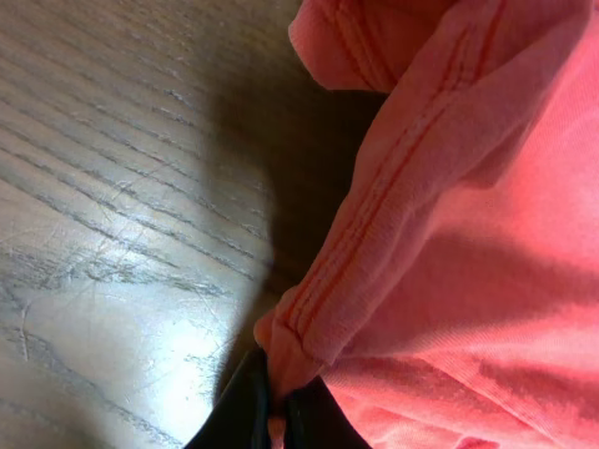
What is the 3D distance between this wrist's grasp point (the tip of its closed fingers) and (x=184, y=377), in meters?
0.076

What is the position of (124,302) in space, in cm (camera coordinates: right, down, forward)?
(-6.4, 2.8, 14.3)

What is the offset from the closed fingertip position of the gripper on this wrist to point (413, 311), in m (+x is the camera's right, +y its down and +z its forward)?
(0.045, -0.005, 0.044)

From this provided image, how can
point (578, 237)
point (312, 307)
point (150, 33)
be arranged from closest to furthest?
point (312, 307)
point (150, 33)
point (578, 237)

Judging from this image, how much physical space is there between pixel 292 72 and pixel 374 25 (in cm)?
2.9

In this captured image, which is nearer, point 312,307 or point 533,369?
point 312,307

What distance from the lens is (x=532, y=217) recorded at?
0.466ft

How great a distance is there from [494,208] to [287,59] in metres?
0.084

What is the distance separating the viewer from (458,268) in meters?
0.140

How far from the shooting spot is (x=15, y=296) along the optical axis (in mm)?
136

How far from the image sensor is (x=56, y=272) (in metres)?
0.136

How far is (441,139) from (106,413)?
0.156 m

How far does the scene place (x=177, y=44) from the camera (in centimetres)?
12.3

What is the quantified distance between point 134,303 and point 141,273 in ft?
0.040

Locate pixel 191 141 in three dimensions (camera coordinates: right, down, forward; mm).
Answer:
(-36, -27, 132)

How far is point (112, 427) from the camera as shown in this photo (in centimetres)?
15.6

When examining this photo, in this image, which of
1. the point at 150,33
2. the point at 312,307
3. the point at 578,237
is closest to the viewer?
the point at 312,307

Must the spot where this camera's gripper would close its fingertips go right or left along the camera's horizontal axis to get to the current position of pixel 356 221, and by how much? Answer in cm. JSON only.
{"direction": "right", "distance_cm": 2.0}

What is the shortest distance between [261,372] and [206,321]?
76 millimetres

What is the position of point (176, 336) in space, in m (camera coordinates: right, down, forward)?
(-0.046, 0.042, 0.150)

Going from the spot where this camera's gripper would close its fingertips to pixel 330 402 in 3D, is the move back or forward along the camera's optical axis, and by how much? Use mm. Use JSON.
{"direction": "back", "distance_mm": 28}

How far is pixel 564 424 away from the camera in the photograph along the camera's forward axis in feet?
0.552

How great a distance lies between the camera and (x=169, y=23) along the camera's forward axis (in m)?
0.121

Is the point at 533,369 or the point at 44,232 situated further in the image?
the point at 533,369

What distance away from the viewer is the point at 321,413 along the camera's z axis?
0.063 metres

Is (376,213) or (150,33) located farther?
(150,33)

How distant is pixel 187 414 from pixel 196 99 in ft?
0.399
